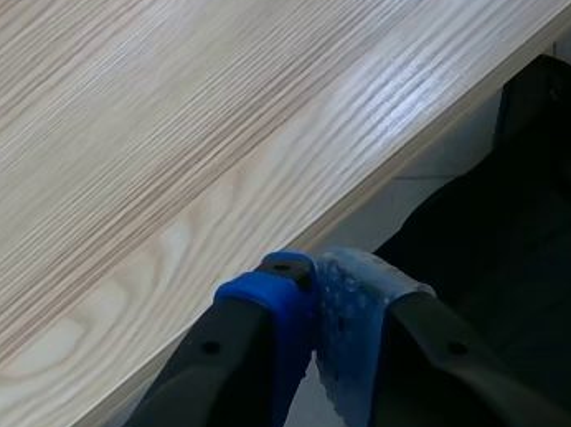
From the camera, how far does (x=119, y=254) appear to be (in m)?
0.231

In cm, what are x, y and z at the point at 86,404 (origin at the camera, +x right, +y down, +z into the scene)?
(-6.7, 6.5, 21.3)

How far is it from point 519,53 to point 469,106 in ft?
0.077

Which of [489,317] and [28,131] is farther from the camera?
[489,317]

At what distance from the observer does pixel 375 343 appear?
3.96 inches

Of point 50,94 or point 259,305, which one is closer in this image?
point 259,305

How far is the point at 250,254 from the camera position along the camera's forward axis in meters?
0.218

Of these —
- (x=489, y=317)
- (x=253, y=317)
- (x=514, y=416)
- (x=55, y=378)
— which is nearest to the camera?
(x=514, y=416)

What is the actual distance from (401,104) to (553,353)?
243mm

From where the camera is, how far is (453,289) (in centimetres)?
42.7

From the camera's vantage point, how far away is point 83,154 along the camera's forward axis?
0.252 meters

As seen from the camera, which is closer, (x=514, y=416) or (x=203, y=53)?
(x=514, y=416)

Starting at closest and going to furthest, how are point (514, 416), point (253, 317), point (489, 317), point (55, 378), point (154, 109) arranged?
point (514, 416)
point (253, 317)
point (55, 378)
point (154, 109)
point (489, 317)

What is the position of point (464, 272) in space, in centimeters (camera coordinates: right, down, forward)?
(11.7, 3.9, 42.8)

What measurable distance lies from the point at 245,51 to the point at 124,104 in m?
0.052

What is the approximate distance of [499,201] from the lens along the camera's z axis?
1.437 ft

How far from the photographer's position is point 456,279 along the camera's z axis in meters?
0.429

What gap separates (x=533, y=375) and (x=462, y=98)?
240 millimetres

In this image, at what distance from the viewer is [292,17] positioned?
247 millimetres

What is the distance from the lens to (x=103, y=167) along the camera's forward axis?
247 mm

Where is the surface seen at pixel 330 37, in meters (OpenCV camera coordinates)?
(0.016, -0.064, 0.240)

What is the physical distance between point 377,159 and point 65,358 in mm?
127

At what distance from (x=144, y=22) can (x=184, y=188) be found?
80 mm
